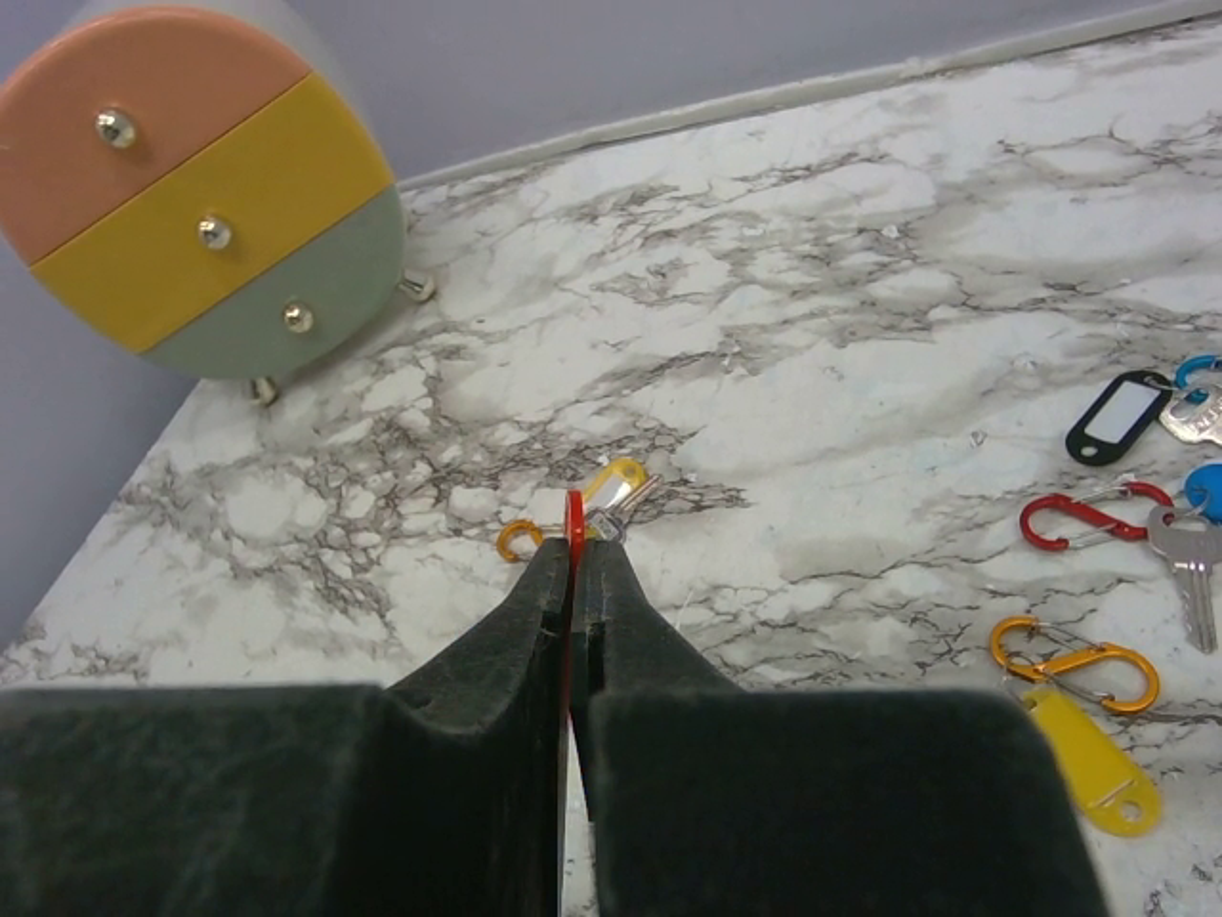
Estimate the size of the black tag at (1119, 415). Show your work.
True span: about 4.9 cm
Edges: (1080, 462), (1156, 373)
Span in pixels = sqrt((1156 - 1080)^2 + (462 - 373)^2) = 117 px
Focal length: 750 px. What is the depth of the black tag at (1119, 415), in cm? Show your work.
Distance from the camera = focal length * true span / span in pixels = 750 * 4.9 / 117 = 31.4 cm
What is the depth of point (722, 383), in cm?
40.6
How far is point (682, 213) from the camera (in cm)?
51.4
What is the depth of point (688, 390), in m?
0.41
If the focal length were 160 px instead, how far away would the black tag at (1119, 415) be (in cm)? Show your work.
Distance from the camera = focal length * true span / span in pixels = 160 * 4.9 / 117 = 6.7 cm
